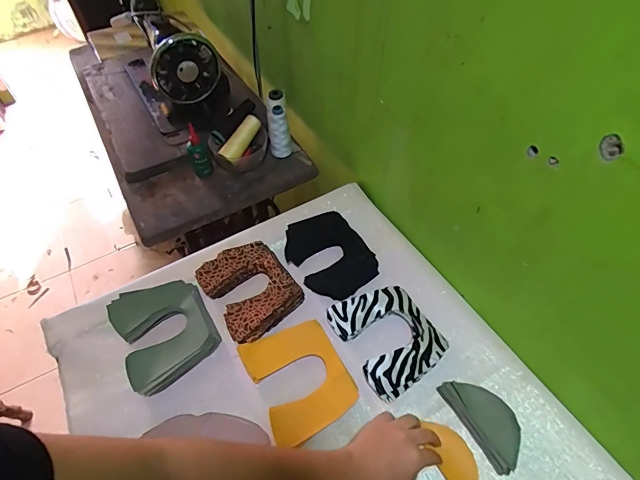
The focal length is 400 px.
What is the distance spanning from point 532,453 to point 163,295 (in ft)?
1.827

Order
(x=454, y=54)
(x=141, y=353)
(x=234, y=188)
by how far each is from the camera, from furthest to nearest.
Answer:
(x=234, y=188) > (x=141, y=353) > (x=454, y=54)

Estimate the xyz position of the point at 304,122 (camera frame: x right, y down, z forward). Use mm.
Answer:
(-42, -294, 1006)

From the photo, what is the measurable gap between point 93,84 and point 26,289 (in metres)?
0.994

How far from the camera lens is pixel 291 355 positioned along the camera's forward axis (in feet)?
1.919

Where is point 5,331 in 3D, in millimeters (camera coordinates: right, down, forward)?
(-1203, 350, 1456)

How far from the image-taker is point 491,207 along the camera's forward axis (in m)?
0.532

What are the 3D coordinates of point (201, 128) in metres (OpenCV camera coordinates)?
(-0.285, -0.267, 0.948)

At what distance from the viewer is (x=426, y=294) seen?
27.04 inches

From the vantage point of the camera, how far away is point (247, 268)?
2.226 feet

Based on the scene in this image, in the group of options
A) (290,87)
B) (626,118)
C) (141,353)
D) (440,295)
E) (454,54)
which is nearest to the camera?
(626,118)

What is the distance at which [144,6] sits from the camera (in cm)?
95.6

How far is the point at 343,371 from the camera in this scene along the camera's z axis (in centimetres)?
56.6

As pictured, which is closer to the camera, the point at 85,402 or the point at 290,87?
the point at 85,402

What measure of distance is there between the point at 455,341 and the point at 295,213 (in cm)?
36.0

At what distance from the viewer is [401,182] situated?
2.292ft

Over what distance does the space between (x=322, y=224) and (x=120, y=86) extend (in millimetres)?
759

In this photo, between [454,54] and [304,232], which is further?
[304,232]

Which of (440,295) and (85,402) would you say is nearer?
(85,402)

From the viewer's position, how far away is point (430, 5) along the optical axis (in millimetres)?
493

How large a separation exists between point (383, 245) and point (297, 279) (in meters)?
0.176

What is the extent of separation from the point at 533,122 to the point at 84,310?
692 millimetres

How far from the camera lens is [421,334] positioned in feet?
1.961
